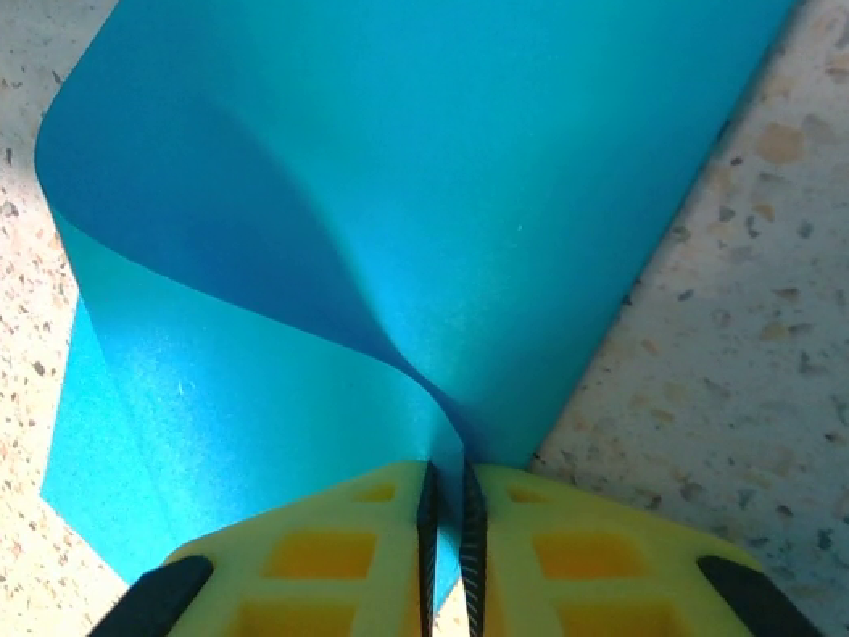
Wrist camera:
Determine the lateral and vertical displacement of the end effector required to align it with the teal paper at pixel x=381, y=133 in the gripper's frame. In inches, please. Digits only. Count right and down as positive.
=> (-0.4, -1.9)
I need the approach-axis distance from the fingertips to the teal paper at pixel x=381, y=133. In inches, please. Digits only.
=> 0.7
